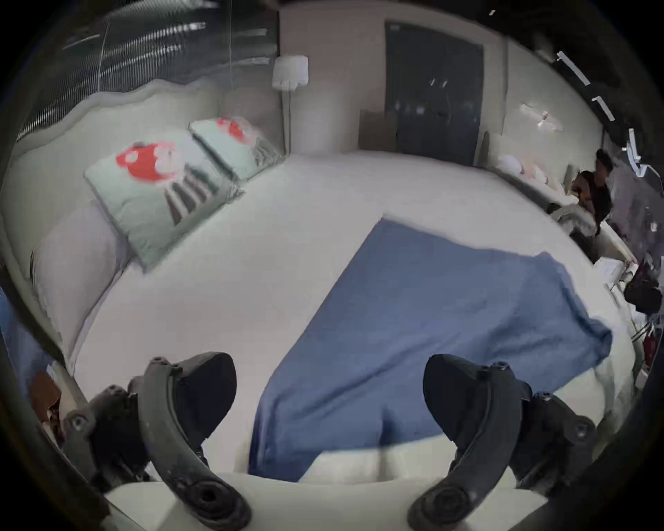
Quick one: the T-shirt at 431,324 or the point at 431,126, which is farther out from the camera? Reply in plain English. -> Between the point at 431,126 and the T-shirt at 431,324, the object deeper in the scene is the point at 431,126.
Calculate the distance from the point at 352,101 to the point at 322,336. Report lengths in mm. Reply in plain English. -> The estimated distance from the point at 322,336 to the point at 352,101 is 2816 millimetres.
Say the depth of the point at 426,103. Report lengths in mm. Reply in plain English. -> The range from the camera to the point at 426,103 is 1842 millimetres.
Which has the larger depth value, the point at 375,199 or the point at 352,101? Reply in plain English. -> Of the two, the point at 375,199 and the point at 352,101, the farther is the point at 352,101.
